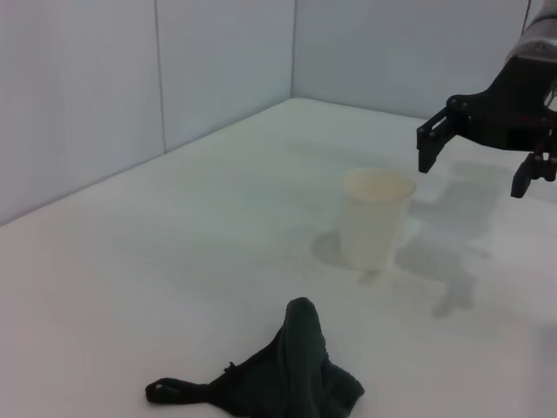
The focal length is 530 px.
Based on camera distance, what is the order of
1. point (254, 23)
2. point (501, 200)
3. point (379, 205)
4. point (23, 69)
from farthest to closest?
1. point (254, 23)
2. point (501, 200)
3. point (23, 69)
4. point (379, 205)

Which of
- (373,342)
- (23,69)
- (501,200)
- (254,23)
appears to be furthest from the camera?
(254,23)

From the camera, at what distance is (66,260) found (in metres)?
0.489

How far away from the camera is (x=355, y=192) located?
494 millimetres

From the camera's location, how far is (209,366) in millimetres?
377

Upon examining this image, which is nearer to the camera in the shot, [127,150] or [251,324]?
[251,324]

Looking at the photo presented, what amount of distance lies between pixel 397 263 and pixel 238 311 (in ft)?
0.555

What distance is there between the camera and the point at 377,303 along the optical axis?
451 millimetres

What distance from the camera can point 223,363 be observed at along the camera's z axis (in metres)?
0.380

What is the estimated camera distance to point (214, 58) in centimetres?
77.7

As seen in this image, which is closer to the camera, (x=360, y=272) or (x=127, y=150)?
(x=360, y=272)

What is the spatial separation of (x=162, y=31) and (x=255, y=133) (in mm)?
219

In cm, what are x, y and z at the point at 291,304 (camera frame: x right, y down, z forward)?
(1.4, 7.2, 41.1)

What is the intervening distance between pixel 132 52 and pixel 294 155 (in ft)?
0.831

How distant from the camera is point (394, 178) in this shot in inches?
19.72

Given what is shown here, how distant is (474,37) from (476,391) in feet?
2.146

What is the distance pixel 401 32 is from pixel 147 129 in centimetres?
47.4

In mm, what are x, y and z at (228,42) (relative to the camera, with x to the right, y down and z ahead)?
(-66, -254, 798)

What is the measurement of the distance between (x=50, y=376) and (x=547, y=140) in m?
0.389

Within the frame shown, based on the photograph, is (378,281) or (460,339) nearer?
(460,339)

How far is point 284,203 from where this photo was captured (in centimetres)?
61.4

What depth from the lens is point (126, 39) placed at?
0.618 meters

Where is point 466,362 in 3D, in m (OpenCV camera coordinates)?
(0.142, 0.111, 0.393)
